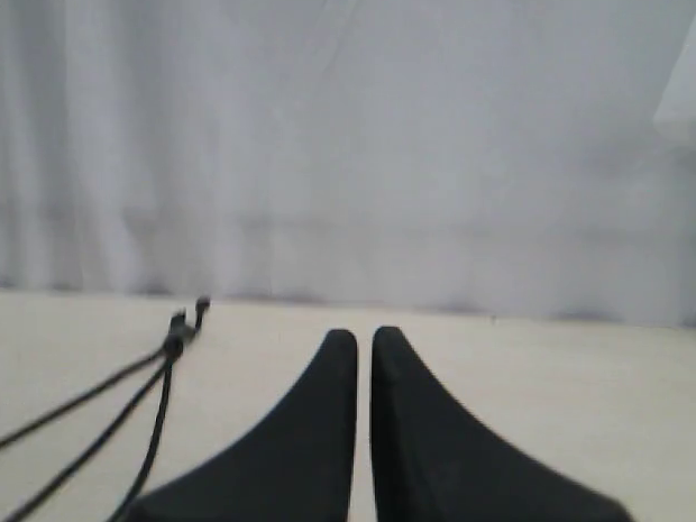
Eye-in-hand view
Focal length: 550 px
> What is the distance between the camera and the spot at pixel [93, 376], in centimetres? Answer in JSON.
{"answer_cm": 59.5}
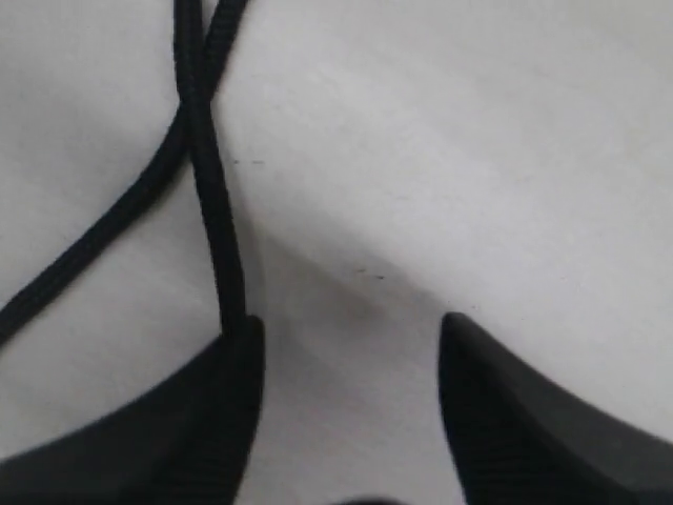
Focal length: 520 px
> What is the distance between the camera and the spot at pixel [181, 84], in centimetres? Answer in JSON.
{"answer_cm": 12.9}
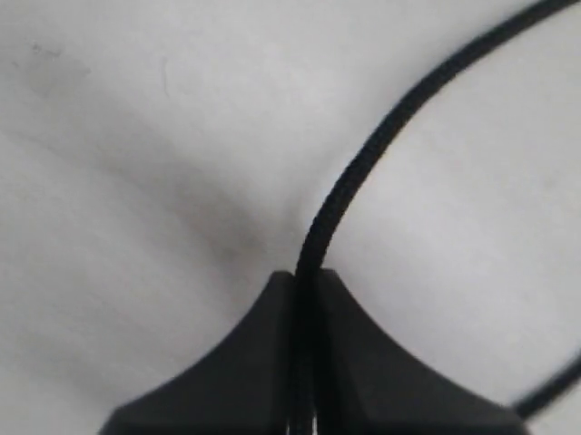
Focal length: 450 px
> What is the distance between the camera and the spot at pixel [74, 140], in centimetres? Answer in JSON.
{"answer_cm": 14.7}
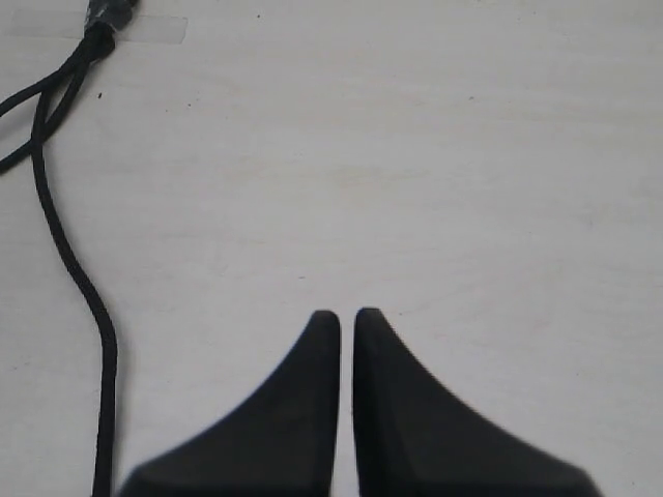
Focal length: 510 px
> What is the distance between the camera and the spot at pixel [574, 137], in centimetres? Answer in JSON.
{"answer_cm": 35.1}
